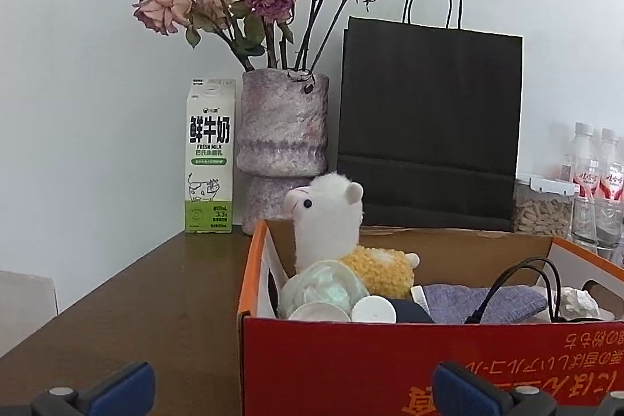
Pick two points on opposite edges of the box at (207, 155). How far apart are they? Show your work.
Real size ~ 7.1 cm
Edges: (185, 155), (233, 156)
Apparent size = sqrt((233 - 185)**2 + (156 - 155)**2) = 48 px
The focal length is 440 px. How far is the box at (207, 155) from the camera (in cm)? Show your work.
Distance = focal length * real size / apparent size = 440 * 7.1 / 48 = 65.1 cm
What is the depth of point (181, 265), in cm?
49.9
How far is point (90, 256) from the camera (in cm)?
79.8
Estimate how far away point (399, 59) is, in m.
0.542
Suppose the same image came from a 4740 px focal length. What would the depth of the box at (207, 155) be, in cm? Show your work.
Distance = focal length * real size / apparent size = 4740 * 7.1 / 48 = 701.1 cm
